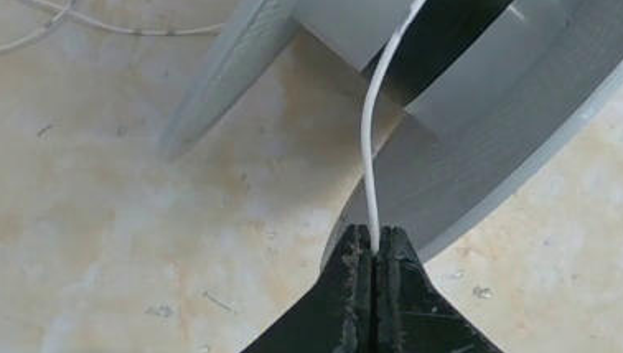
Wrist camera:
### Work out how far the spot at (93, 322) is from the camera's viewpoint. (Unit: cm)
31.6 cm

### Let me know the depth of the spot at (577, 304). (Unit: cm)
33.5 cm

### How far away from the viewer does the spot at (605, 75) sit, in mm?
134 mm

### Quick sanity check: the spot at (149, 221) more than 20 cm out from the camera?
Yes

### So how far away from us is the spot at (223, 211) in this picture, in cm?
31.9 cm

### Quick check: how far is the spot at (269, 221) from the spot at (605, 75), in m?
0.205 m

